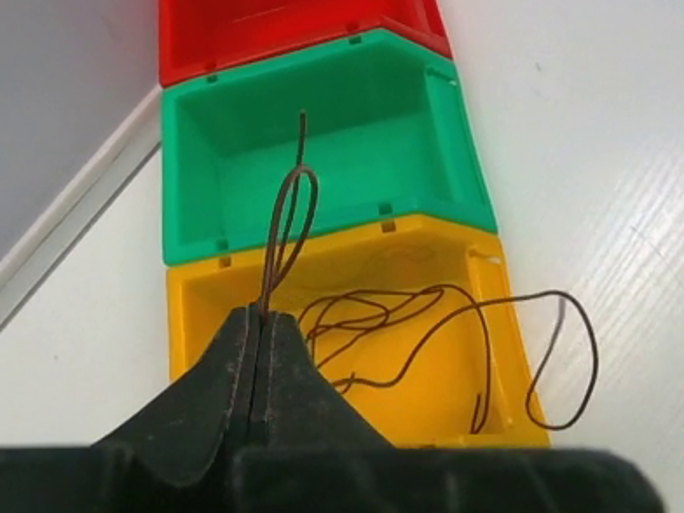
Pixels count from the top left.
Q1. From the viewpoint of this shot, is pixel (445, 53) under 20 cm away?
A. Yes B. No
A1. B.

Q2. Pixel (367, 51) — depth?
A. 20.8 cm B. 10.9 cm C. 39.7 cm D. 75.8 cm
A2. C.

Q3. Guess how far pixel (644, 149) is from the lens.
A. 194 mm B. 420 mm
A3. B.

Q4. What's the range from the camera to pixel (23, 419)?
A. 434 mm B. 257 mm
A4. A.

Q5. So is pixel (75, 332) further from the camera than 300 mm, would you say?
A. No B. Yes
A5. B.

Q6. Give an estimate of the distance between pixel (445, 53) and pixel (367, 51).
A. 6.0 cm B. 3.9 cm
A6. A.

